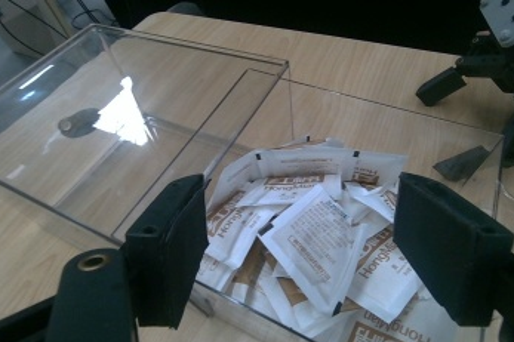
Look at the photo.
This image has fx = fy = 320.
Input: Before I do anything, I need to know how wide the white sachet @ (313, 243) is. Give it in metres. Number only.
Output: 0.042
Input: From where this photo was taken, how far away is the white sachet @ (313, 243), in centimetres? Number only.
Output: 17.6
